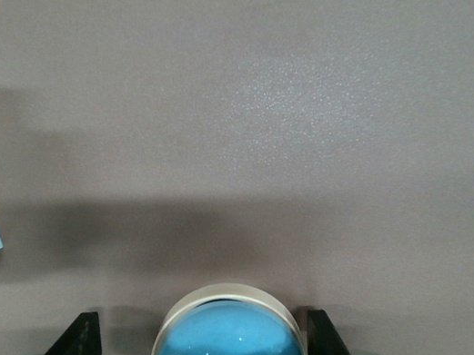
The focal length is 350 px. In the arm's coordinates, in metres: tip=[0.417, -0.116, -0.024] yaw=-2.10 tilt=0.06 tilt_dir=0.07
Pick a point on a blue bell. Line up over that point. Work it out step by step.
Blue bell: at (229, 352)
Spot straight below the gripper: (203, 318)
Offset right in the picture: about 0.013 m
Offset up in the picture: about 0.005 m, after correcting for the viewing angle (in raw pixels, the point is below the landing spot)
Picture right, in the arm's axes = (cos(yaw), sin(yaw)) = (cos(-2.10), sin(-2.10)) = (-0.505, -0.863)
Picture up, in the arm's axes = (-sin(yaw), cos(yaw)) = (0.863, -0.505)
Move = offset right * picture right + offset up * picture up = 0.013 * (-0.505, -0.863) + 0.005 * (0.863, -0.505) = (-0.002, -0.014) m
Target = tip + move = (0.417, -0.116) + (-0.002, -0.014) = (0.415, -0.130) m
Distance to move = sqrt((-0.002)^2 + (-0.014)^2) = 0.014 m
Lined up before moving (within 0.02 m)? 0.014 < 0.02, so yes
